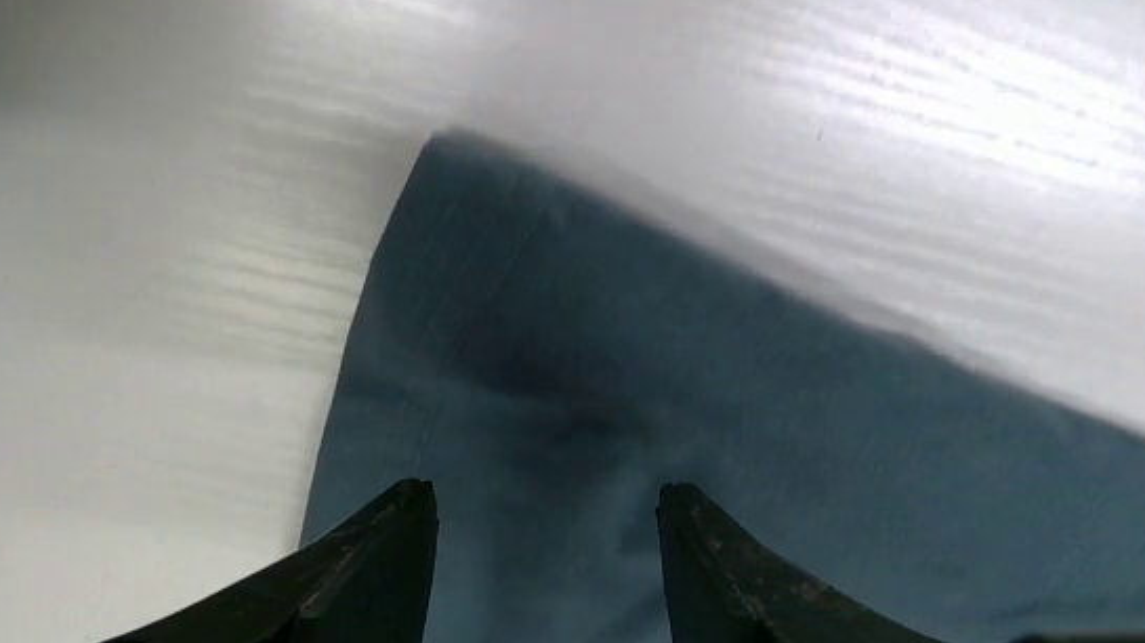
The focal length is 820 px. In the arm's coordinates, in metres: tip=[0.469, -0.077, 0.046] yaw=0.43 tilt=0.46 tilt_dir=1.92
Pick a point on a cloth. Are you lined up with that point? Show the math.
Cloth: pixel (551, 360)
Going straight down, the gripper lands at: (544, 426)
Gap right in the image ≈ 0.002 m
Gap up in the image ≈ 0.016 m
Image right, in the arm's axes = (cos(yaw), sin(yaw)) = (cos(0.43), sin(0.43)) = (0.909, 0.417)
Image up, in the arm's axes = (-sin(yaw), cos(yaw)) = (-0.417, 0.909)
Move = gap right · image right + gap up · image up = 0.002 · (0.909, 0.417) + 0.016 · (-0.417, 0.909) = (-0.005, 0.015) m
New position = tip + move = (0.469, -0.077) + (-0.005, 0.015) = (0.464, -0.062) m
Distance to move = √((-0.005)² + 0.015²) = 0.016 m
Lined up (within 0.02 m)? 0.016 < 0.02, so yes
